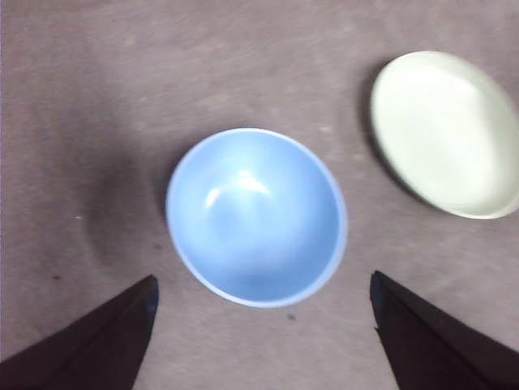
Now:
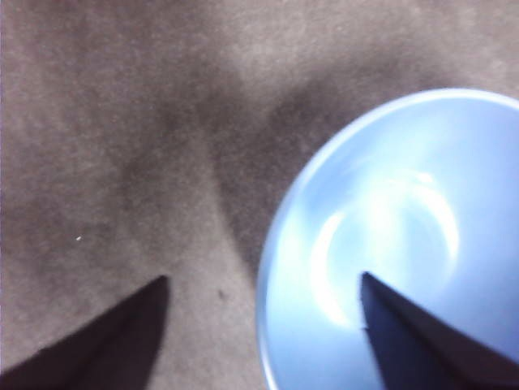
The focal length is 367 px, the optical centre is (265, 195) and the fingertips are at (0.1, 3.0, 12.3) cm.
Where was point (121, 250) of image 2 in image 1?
[101, 223]
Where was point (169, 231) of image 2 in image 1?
[126, 213]
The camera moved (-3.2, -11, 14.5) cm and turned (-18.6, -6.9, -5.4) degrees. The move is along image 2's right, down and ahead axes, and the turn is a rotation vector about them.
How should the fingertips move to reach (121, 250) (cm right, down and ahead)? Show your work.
Match in image 1: (101, 223)
Lens distortion: small
With the camera's turn undone = (101, 223) rotated by (18.6, 6.9, 5.4) degrees = (151, 90)
Shift in y = 90 − 250 = -160 px
Pixels from centre = 90 − 195 = -105 px
Depth = (focal length × move down − pixels from centre × move ahead) / shift = (367 × (-11) − (-105) × 14.5) / (-160) = (-4037 − (-1522.5)) / (-160) = -2514.5 / (-160) = 15.7 cm
Right of the camera = (x − centre x) × depth / focal length = (121 − 265) × 15.7 / 367 = -6.2 cm
Down from the camera = (y − centre y) × depth / focal length = (250 − 195) × 15.7 / 367 = 2.4 cm
Offset = (right, down, depth) − fingertips = (-6.2, 2.4, 15.7) − (0.1, 3.0, 12.3) = (-6.3, -0.6, 3.4) cm
Between the fingers? no
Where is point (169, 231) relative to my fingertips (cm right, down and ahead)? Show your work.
Match in image 1: (126, 213)
Lens distortion: small
With the camera's turn undone = (126, 213) rotated by (18.6, 6.9, 5.4) degrees = (175, 81)
Shift in y = 81 − 231 = -150 px
Pixels from centre = 81 − 195 = -114 px
Depth = (focal length × move down − pixels from centre × move ahead) / shift = (367 × (-11) − (-114) × 14.5) / (-150) = (-4037 − (-1653)) / (-150) = -2384 / (-150) = 15.9 cm
Right of the camera = (x − centre x) × depth / focal length = (169 − 265) × 15.9 / 367 = -4.2 cm
Down from the camera = (y − centre y) × depth / focal length = (231 − 195) × 15.9 / 367 = 1.6 cm
Offset = (right, down, depth) − fingertips = (-4.2, 1.6, 15.9) − (0.1, 3.0, 12.3) = (-4.3, -1.4, 3.6) cm
Between the fingers? no
